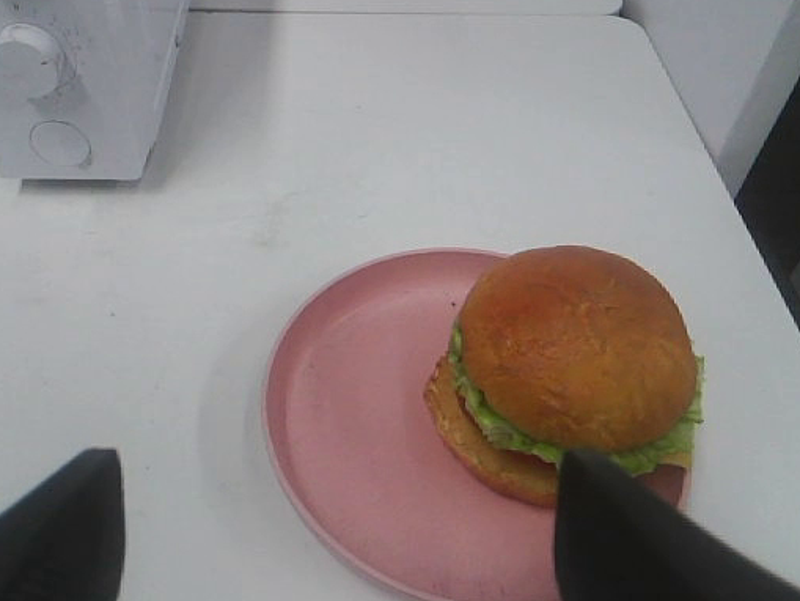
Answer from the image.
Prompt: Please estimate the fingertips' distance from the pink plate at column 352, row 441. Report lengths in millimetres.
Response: 279 millimetres

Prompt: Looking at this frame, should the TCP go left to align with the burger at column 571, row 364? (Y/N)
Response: N

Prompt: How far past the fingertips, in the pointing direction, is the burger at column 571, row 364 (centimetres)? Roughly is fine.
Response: 18 centimetres

